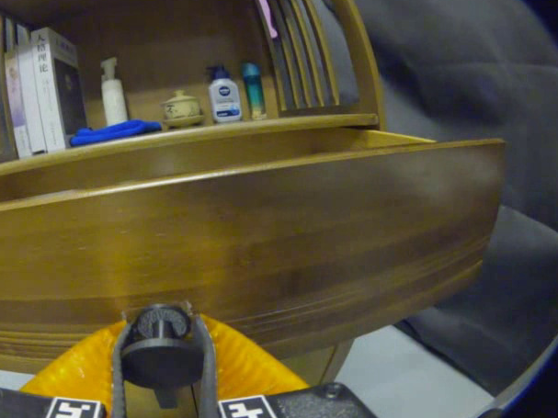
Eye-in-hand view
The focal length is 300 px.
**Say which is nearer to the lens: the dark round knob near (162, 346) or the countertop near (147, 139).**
The dark round knob is closest.

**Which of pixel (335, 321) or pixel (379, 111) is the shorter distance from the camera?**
Pixel (335, 321).

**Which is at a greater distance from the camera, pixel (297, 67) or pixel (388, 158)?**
Pixel (297, 67) sits farther back.

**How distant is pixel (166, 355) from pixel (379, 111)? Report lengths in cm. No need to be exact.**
I get 35 cm.

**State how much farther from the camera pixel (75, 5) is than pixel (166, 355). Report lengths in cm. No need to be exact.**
It's 29 cm deeper.

